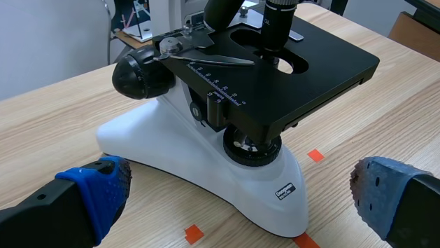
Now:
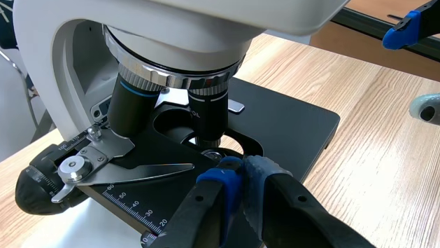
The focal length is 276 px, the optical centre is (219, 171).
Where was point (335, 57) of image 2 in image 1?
[406, 51]
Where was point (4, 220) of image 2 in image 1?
[85, 113]
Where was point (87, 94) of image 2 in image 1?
[187, 4]
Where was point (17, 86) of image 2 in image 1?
[102, 27]
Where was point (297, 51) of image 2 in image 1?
[369, 38]
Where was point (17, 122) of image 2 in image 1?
[95, 58]
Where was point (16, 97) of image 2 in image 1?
[99, 36]
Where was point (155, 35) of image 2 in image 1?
out of view
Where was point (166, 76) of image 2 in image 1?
out of view
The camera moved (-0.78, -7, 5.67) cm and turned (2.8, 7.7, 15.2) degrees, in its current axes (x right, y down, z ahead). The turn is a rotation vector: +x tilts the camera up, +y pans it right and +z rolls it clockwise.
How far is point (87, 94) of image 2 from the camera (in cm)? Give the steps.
Match in image 1: (187, 4)
Lens distortion: small
With the camera's turn undone = (187, 4) rotated by (-2.8, -7.7, -15.2) degrees = (109, 35)
Parallax in y = 35 - 94 = -59 px
Pixels from centre = 35 - 171 = -136 px
Depth = (focal length * move down - pixels from centre * move ahead) / parallax = (276 * (-7) - (-136) * 5.67) / (-59) = (-1932 - (-771.12)) / (-59) = -1160.88 / (-59) = 19.7 cm
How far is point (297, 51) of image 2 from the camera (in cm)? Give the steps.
Match in image 1: (369, 38)
Lens distortion: small
With the camera's turn undone = (369, 38) rotated by (-2.8, -7.7, -15.2) degrees = (287, 33)
Parallax in y = 33 - 51 = -18 px
Pixels from centre = 33 - 171 = -138 px
Depth = (focal length * move down - pixels from centre * move ahead) / parallax = (276 * (-7) - (-138) * 5.67) / (-18) = (-1932 - (-782.46)) / (-18) = -1149.54 / (-18) = 63.9 cm
